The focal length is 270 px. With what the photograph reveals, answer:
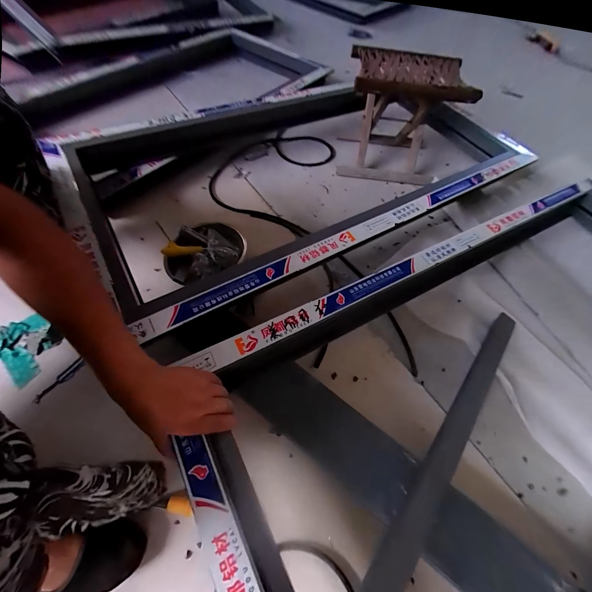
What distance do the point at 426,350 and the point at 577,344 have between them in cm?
37.2

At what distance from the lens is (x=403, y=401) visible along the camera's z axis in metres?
0.530

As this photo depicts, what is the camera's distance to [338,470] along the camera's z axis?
1.453ft

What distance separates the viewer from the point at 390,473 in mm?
413

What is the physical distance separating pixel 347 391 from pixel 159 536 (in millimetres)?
374

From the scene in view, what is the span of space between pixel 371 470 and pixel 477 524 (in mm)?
152

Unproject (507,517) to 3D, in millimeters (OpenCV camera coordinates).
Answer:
(353, 369, 447)

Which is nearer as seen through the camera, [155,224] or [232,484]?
[232,484]

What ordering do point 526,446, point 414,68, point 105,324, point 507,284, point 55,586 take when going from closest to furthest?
point 105,324 < point 55,586 < point 526,446 < point 507,284 < point 414,68

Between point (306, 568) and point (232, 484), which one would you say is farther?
point (306, 568)

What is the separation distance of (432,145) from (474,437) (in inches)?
35.02

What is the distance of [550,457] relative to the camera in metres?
0.502

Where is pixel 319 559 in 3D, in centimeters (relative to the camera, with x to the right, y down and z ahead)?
(3.5, 39.3, 40.0)

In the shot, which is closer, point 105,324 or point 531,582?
point 105,324

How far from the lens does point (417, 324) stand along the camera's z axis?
0.596 metres

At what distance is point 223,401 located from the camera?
363 mm

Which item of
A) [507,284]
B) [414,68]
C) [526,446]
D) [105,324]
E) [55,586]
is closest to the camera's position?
[105,324]

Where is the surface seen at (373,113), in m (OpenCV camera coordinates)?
(0.224, -0.528, 0.777)

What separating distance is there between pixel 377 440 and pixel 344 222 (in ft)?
1.348

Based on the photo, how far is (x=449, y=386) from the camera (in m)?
0.558

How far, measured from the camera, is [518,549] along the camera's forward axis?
1.215 ft

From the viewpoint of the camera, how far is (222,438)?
0.356 meters

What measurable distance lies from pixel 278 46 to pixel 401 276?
4.110 ft
